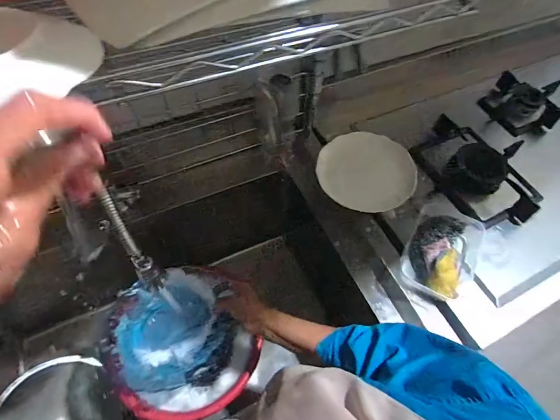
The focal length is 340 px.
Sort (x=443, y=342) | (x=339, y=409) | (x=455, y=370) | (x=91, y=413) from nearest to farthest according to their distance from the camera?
(x=339, y=409) → (x=455, y=370) → (x=443, y=342) → (x=91, y=413)

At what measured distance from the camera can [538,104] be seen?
783mm

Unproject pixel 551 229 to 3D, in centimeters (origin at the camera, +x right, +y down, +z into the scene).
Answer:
(100.7, 7.1, 119.9)

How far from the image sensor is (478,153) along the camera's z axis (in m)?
0.677

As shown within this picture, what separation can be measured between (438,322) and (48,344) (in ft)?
2.874

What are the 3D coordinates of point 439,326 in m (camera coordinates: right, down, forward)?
(0.275, 0.199, 0.567)

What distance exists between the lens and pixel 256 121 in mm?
680

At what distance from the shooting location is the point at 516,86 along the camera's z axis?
2.661ft

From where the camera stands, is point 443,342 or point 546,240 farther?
point 546,240

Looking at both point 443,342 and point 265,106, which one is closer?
point 443,342

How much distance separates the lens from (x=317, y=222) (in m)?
0.698

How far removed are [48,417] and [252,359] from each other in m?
0.463

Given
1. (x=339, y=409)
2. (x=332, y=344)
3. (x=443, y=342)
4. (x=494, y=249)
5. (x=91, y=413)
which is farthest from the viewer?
(x=91, y=413)

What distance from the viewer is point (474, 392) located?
0.977 ft

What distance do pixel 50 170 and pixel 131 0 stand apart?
26.7 centimetres

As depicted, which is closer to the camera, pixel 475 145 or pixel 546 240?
pixel 475 145

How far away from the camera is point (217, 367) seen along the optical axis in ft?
2.150

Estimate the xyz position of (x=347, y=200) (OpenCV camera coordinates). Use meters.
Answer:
(0.141, -0.019, 0.690)

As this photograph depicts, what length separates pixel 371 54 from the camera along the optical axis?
0.906m

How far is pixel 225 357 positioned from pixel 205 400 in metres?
0.079

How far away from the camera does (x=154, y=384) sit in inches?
20.60

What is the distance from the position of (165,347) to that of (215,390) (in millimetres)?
151

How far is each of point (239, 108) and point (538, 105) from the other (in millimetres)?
713
